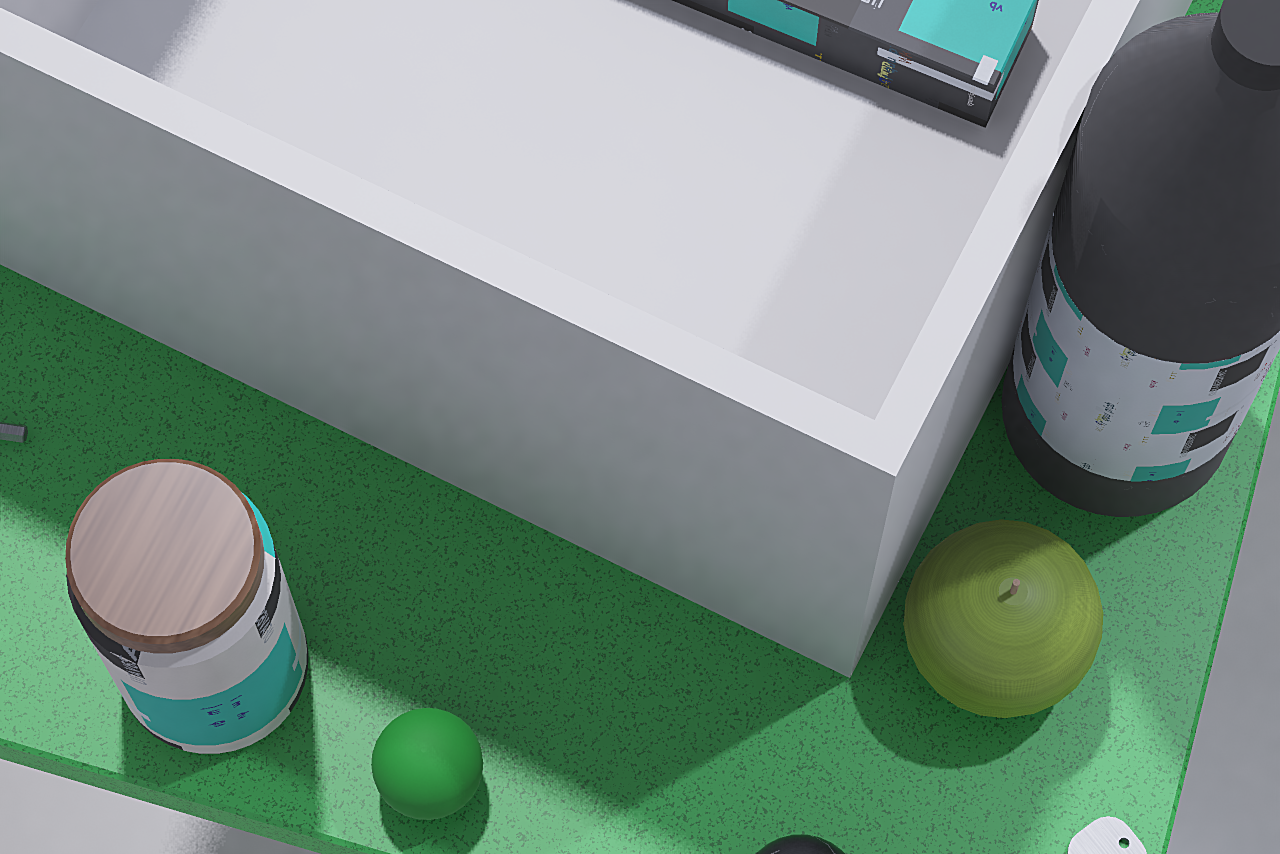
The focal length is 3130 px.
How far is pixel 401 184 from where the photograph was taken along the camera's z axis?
1.215 metres

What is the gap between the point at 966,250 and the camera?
3.178 feet

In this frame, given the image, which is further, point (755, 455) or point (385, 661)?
point (385, 661)

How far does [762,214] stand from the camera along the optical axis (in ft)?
3.973

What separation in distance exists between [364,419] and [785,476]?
223mm

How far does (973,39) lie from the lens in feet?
3.928

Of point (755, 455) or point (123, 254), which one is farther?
point (123, 254)

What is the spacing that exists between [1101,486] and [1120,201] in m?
0.210

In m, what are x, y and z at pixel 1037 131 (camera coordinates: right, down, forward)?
(0.125, -0.093, 0.983)

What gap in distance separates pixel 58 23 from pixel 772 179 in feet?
0.931

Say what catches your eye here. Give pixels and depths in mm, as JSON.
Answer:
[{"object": "ball", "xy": [427, 763], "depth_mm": 1097}]

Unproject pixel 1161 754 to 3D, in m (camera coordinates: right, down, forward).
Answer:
(0.190, 0.119, 1.139)

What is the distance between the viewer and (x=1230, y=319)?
39.02 inches

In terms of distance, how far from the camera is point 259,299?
3.574ft

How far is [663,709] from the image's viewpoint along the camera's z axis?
1.145 metres

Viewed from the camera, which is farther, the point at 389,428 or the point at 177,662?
the point at 389,428

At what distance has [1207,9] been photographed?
4.086 ft

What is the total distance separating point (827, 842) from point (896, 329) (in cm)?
21.0
